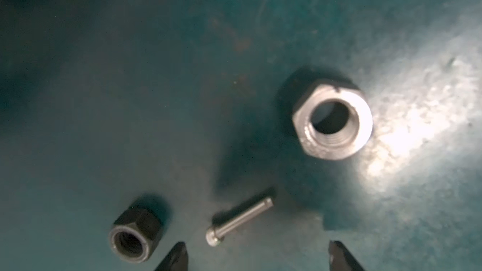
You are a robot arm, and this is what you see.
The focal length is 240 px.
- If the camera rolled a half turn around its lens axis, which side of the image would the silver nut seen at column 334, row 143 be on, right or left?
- left
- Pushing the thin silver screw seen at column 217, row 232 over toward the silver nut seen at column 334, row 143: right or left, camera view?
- right
